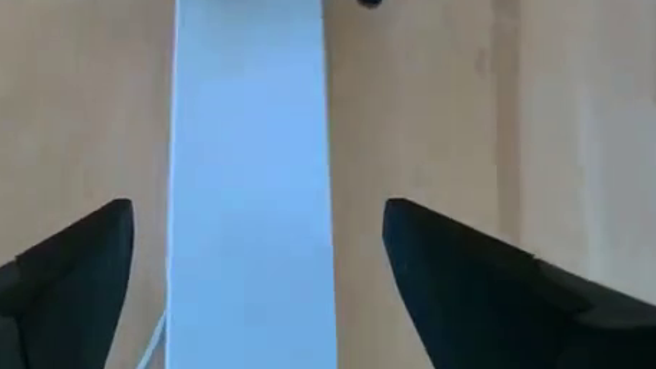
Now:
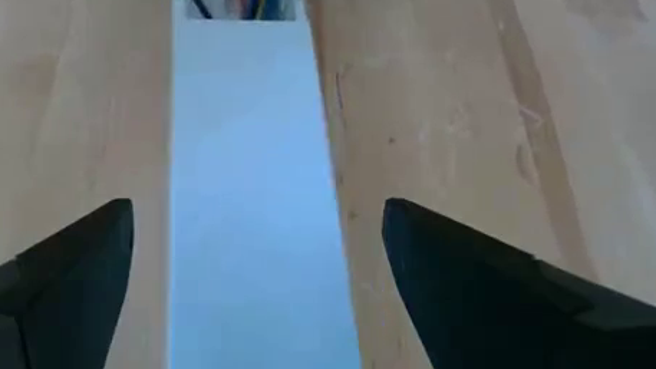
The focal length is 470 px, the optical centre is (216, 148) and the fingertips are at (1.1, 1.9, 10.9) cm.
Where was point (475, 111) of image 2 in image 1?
[451, 12]
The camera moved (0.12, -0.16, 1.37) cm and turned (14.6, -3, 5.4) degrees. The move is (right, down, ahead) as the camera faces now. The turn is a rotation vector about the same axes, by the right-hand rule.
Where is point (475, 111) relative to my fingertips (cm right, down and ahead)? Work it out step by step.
Same point in image 1: (451, 12)
Lens distortion: small, but the parallax is too slight for a reliable depth
Depth: about 21.5 cm
Right of the camera: about 12.0 cm
Down from the camera: about -1.7 cm
Offset = (right, down, depth) - fingertips = (12.0, -1.7, 21.5) - (1.1, 1.9, 10.9) = (10.9, -3.6, 10.6) cm
Would the fingertips close on that exact spot? no
